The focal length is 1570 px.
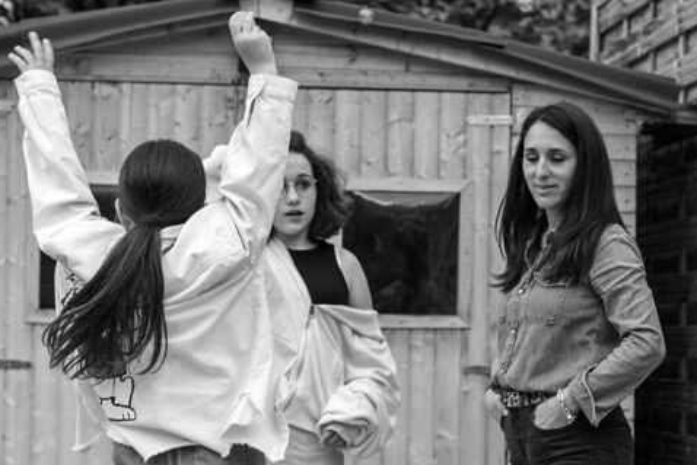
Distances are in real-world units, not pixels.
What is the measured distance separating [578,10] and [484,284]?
778 cm

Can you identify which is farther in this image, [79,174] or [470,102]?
[470,102]

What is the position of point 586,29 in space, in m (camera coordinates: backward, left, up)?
(-13.67, -2.08, 1.77)

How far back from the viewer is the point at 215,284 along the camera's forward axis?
369 cm

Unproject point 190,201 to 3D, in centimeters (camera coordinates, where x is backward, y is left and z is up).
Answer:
(-374, 37, 7)

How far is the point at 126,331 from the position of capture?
141 inches

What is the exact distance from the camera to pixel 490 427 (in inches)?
262

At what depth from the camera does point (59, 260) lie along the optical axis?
12.6 feet

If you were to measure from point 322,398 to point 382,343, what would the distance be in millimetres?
279

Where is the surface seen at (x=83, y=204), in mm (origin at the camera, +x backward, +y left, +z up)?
(-3845, 630, 64)

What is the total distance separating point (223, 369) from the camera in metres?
3.71

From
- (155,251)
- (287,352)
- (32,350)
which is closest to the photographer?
(155,251)

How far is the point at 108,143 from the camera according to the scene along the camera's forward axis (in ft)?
22.0

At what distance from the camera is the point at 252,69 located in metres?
3.92

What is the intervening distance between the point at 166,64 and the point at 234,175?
3111 mm

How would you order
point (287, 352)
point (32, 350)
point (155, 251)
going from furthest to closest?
1. point (32, 350)
2. point (287, 352)
3. point (155, 251)

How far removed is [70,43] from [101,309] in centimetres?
324

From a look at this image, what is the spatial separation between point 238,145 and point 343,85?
118 inches

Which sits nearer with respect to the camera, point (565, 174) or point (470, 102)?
point (565, 174)

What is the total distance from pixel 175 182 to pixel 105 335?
40 cm

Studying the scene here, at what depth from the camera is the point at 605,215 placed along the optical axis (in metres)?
4.22

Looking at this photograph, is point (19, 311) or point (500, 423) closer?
point (500, 423)

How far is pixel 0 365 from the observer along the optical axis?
260 inches
